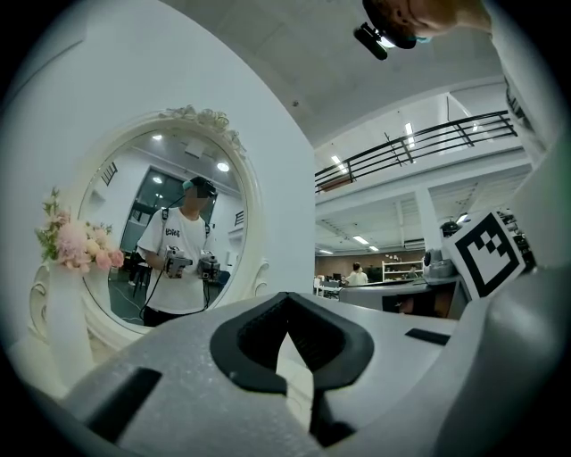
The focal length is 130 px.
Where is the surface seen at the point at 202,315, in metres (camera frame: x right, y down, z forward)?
(-0.049, 0.052, 0.064)

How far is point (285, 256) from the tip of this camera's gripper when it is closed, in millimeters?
428

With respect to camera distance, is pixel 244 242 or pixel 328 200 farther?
pixel 328 200

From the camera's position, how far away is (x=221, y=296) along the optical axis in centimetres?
32.5

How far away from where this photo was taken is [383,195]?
2.058 metres

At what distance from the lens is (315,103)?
305.7 cm

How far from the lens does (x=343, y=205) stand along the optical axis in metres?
2.646

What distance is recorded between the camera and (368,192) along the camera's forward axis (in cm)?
226.4

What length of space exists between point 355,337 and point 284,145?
77.9 centimetres

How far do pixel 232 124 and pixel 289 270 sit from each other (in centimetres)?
61.6

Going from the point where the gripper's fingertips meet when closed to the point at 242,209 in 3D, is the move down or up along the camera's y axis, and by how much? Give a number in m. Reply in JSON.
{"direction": "up", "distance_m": 0.112}

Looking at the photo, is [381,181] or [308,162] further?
[381,181]

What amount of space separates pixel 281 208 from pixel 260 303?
487 millimetres

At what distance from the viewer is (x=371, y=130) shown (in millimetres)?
3034

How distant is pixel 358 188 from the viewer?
2.373 meters

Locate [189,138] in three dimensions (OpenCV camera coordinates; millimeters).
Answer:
(-310, -285, 332)

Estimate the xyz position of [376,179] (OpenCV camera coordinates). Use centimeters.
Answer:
(166.3, -86.7, 212.0)

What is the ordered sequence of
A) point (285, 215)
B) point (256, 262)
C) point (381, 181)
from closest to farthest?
point (256, 262) → point (285, 215) → point (381, 181)

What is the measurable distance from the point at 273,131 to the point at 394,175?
2.355 m

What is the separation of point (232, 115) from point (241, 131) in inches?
3.09

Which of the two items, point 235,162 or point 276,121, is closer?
point 235,162

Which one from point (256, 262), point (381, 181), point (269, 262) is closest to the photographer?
point (256, 262)

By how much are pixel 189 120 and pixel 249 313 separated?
506mm

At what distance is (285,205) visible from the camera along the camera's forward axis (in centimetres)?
58.0

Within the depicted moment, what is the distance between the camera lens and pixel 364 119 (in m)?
2.801

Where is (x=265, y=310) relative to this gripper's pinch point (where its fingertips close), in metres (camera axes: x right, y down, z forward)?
(-0.021, 0.000, -0.032)

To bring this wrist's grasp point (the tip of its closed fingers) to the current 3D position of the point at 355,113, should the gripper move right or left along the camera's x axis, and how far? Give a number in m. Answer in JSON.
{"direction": "right", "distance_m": 1.928}
